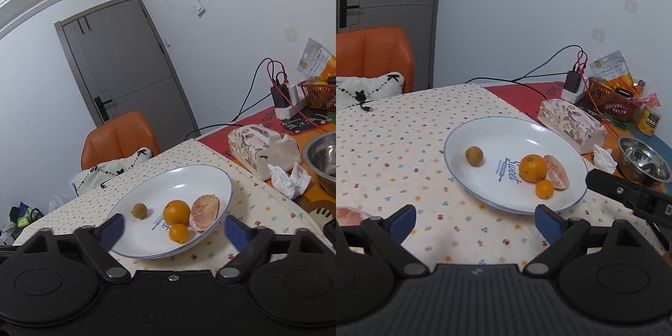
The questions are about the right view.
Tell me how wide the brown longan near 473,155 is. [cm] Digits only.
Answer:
2.5
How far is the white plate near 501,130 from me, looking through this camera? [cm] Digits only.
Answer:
35.9
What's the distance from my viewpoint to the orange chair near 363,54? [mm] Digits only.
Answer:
735
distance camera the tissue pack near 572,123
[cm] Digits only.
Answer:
37.5
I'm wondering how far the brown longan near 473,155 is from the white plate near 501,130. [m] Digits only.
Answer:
0.094
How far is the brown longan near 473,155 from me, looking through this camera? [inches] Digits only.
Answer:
11.5
